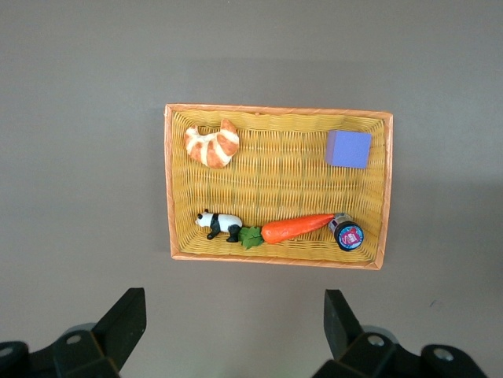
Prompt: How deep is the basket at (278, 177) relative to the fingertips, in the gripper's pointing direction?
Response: About 44.2 cm.

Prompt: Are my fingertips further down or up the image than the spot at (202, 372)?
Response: Up.

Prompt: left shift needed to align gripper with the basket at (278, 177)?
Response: no

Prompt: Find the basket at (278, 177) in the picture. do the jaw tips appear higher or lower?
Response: Lower.

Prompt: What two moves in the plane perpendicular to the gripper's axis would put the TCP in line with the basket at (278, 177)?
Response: Right by 5.8 cm; up by 5.3 cm.

